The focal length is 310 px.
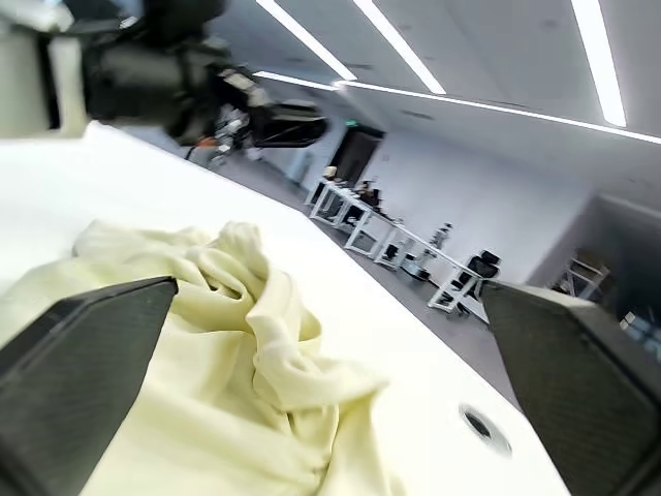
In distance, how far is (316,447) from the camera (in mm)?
187

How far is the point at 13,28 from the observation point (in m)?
0.16

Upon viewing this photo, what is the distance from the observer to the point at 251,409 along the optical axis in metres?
0.19

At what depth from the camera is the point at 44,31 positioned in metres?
0.17

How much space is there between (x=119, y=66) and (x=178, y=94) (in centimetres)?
3.6

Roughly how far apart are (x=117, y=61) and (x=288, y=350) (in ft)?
0.70

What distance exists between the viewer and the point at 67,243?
0.851 ft

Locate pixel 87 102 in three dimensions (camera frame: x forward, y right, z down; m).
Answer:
(0.201, -0.156, -0.105)

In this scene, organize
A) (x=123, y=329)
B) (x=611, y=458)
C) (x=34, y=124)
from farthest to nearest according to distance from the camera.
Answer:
(x=34, y=124) > (x=123, y=329) > (x=611, y=458)

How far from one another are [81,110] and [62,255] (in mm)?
111

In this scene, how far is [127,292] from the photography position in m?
0.07

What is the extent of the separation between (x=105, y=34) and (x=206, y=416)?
0.24 meters

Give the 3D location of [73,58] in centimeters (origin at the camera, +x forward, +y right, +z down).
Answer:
(18.6, -15.4, -12.5)

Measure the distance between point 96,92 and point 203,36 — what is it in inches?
3.45

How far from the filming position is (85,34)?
189 mm

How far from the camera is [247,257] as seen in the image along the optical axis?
0.25 m

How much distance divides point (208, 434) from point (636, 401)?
0.565ft

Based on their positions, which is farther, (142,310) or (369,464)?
(369,464)

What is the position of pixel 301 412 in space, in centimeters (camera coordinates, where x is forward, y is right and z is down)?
(19.6, -1.8, 9.2)

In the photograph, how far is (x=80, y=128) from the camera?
0.677ft

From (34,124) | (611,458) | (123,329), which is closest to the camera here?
(611,458)

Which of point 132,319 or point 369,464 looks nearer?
point 132,319
